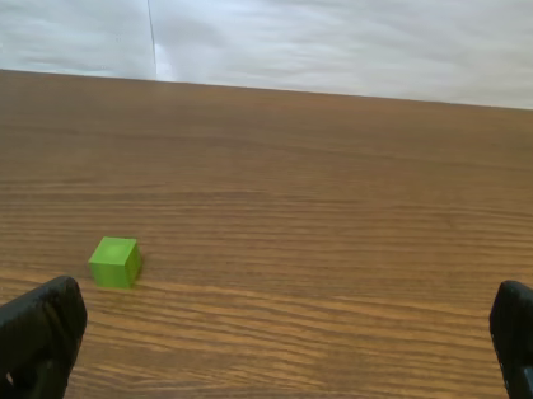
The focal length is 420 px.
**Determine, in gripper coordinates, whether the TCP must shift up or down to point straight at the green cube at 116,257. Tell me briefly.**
Move down.

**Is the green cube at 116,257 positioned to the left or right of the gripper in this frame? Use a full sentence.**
The green cube at 116,257 is positioned to the gripper's left.

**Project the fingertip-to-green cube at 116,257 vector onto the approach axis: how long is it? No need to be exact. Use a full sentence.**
The forward offset of the green cube at 116,257 from the gripper's fingertips along the approach axis is 164 mm.

